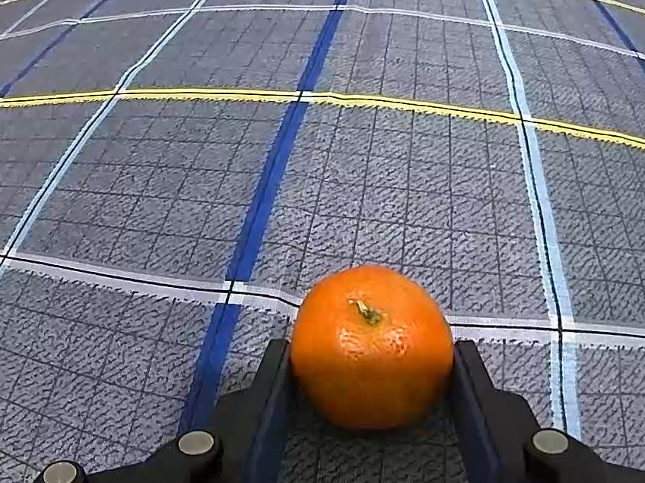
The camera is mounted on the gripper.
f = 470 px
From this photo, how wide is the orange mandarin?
The real width of the orange mandarin is roughly 38 mm.
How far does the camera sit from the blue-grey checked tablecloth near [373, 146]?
From the look of it, the blue-grey checked tablecloth is 187 mm from the camera.
